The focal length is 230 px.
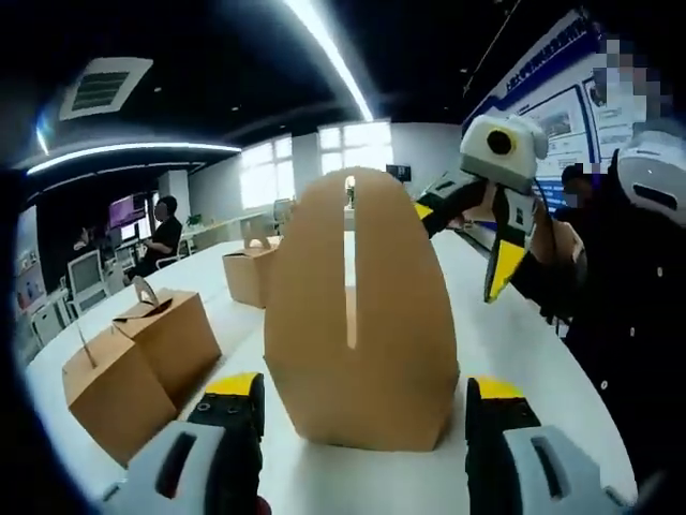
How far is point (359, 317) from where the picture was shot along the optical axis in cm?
9.0

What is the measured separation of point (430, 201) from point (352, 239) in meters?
0.608

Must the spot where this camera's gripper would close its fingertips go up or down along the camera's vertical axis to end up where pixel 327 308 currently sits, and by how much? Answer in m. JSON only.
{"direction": "up", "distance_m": 0.037}

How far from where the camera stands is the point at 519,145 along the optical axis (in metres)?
0.134

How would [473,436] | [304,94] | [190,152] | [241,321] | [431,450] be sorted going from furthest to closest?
[190,152], [304,94], [241,321], [431,450], [473,436]

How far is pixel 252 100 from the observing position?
96.35 inches

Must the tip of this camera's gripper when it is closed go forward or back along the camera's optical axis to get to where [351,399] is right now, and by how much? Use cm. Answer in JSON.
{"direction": "back", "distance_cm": 2.2}

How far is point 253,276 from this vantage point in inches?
12.45

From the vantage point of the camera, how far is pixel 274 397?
17.0 centimetres

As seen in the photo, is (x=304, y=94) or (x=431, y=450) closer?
(x=431, y=450)

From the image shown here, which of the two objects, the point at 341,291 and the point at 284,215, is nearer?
the point at 341,291

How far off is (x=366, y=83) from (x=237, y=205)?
4013 mm

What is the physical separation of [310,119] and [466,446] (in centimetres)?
501.3

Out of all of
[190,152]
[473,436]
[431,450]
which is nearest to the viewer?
[473,436]

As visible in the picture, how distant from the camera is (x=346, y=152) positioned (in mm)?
4360

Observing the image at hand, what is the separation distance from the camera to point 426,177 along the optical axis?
13.934 feet

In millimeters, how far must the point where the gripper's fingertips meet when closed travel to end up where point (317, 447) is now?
77

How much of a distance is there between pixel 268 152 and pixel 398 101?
122.57 inches

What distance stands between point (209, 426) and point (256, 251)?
1.007ft

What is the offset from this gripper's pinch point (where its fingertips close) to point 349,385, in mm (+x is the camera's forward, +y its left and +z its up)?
(-25, 2, -2)

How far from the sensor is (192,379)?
16.9 centimetres

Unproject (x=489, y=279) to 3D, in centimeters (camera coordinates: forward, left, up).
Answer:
(13.4, -8.6, -0.3)

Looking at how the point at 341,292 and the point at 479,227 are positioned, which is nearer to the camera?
the point at 341,292

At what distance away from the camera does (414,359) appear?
0.295 ft

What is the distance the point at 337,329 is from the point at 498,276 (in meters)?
0.108

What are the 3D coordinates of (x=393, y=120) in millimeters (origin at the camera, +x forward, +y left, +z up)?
(3931, -714, 3260)

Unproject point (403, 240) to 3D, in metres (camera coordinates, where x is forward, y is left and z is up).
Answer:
(0.083, -0.016, 0.013)
